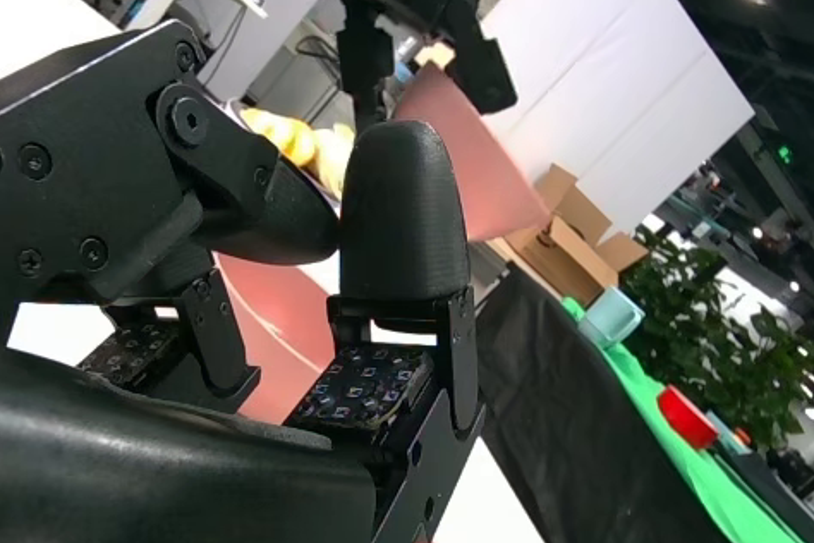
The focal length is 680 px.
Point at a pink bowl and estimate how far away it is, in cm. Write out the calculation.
Location: (500, 203)
Edge pixels: (414, 79), (512, 230)
Span in pixels = √((512 - 414)² + (230 - 79)²) = 180 px
Actual span ≈ 11.0 cm
Depth = focal length × actual span / span in pixels = 680 × 11.0 / 180 = 41.6 cm
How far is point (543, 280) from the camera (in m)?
2.32
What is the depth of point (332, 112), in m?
2.27
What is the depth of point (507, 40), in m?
2.32
